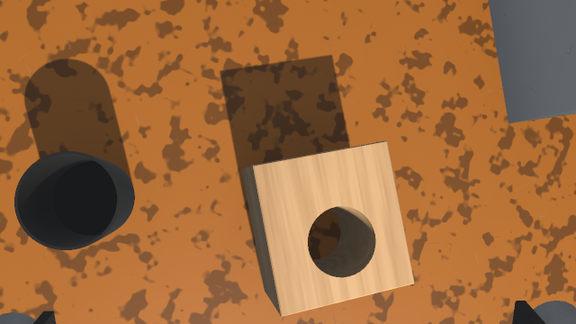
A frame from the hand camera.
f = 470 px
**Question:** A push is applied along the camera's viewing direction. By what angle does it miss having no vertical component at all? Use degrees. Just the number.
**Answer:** 79

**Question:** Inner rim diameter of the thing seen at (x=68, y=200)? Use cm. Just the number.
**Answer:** 3.6

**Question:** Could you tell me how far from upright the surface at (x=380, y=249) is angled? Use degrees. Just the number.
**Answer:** 89

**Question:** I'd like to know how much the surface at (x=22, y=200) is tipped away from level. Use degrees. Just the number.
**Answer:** 90

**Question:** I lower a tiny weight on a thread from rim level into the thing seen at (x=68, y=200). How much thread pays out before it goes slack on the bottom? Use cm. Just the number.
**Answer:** 4.3

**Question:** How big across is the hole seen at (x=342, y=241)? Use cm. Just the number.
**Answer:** 3.0

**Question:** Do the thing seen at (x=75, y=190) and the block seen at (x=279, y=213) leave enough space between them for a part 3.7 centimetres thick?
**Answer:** Yes.

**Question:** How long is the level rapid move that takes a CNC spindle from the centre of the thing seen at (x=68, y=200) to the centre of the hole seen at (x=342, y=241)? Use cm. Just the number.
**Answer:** 11.0

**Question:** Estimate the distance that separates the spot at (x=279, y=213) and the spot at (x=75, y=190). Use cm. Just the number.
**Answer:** 10.1

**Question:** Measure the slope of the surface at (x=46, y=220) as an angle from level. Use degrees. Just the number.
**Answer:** 89

